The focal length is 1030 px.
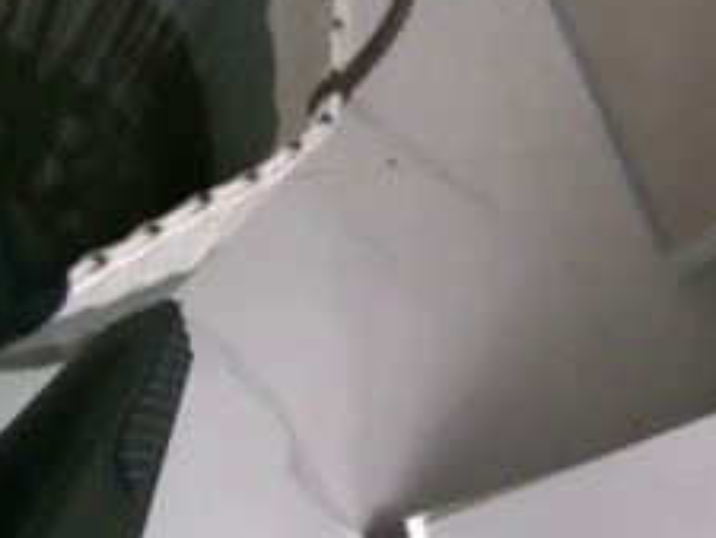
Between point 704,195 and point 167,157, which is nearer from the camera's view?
point 167,157

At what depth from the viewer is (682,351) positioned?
53.16 inches

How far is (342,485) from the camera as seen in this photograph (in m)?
1.078

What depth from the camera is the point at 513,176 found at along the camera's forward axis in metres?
1.323

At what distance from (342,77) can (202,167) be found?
0.351 meters

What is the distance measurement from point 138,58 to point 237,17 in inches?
5.69

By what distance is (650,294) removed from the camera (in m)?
1.360

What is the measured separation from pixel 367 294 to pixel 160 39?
34.3cm

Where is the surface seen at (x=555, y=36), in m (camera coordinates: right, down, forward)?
(0.277, -0.324, 1.443)

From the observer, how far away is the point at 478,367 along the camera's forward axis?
120.2 cm

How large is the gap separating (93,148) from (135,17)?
13.3 cm

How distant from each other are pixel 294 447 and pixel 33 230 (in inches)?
12.76

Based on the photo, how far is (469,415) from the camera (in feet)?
3.852

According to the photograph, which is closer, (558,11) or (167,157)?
(167,157)

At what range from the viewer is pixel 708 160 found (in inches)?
52.21

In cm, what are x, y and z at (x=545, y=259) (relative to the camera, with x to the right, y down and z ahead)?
(23.9, -1.3, 129.7)

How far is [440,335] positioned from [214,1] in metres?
0.445

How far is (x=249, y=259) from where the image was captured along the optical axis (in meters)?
1.117

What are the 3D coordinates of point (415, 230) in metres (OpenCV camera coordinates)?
(0.070, -0.045, 1.225)

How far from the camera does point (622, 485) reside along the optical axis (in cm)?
73.9
